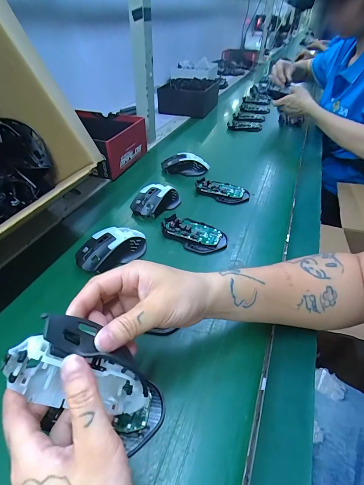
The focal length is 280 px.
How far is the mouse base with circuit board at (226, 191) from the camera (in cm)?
58.8
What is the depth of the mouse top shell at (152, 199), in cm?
54.5
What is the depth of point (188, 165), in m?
0.643
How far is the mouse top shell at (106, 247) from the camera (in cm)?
43.2
